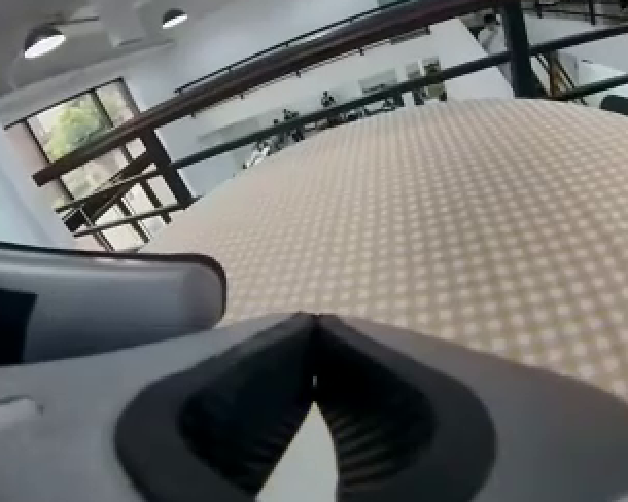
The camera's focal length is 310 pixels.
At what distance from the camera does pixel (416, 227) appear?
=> 40.6 cm
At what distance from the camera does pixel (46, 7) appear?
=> 276.5 cm
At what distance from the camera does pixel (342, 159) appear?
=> 63.1 cm
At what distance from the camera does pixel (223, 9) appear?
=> 572.8 cm
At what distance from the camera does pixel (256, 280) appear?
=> 46.1 cm
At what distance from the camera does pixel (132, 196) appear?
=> 607.6 cm
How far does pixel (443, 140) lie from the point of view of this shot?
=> 53.2 cm
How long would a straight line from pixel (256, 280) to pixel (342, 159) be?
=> 32.6 cm
